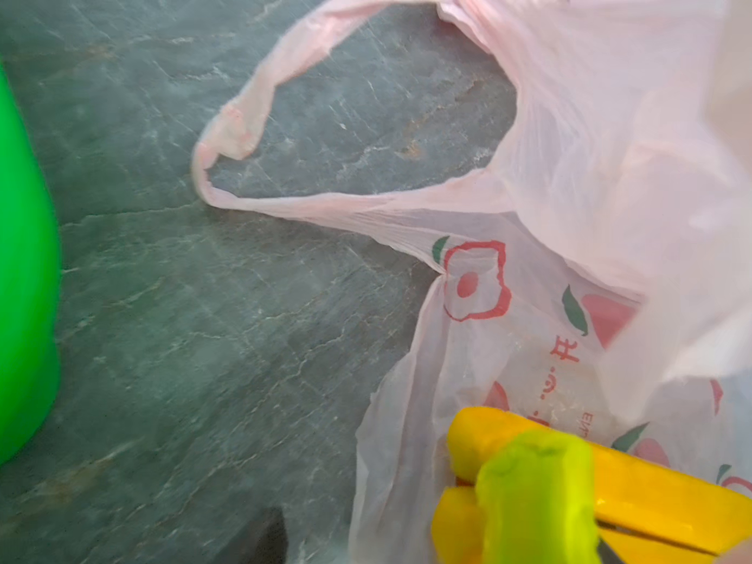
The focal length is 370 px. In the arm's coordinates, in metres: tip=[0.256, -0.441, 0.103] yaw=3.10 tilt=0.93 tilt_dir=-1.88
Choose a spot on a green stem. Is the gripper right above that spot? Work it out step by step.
Green stem: at (535, 519)
Where the gripper would land: (346, 512)
Offset right in the image ≈ 0.014 m
Offset up in the image ≈ 0.004 m
Image right, in the arm's axes = (cos(yaw), sin(yaw)) = (cos(3.10), sin(3.10)) = (-0.999, 0.042)
Image up, in the arm's axes = (-sin(yaw), cos(yaw)) = (-0.042, -0.999)
Move = offset right * image right + offset up * image up = 0.014 * (-0.999, 0.042) + 0.004 * (-0.042, -0.999) = (-0.014, -0.003) m
Goal = tip + move = (0.256, -0.441) + (-0.014, -0.003) = (0.242, -0.444) m
Distance to move = sqrt((-0.014)^2 + (-0.003)^2) = 0.014 m
Lined up (within 0.02 m)? 0.014 < 0.02, so yes
